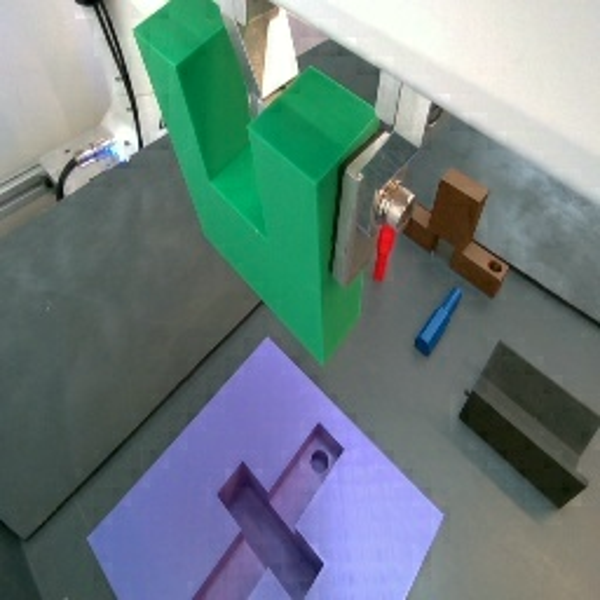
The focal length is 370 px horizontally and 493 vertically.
Looking at point (101,153) and point (329,181), the one further back is point (101,153).
The depth of point (280,50) is 13.0cm.
The camera is separated from point (453,186) by 50.9cm.
The depth of point (78,568) is 36.0cm.
The estimated depth of point (85,338) from the camera is 40.2cm.
Point (498,387) lies at roughly 45.5cm from the camera.
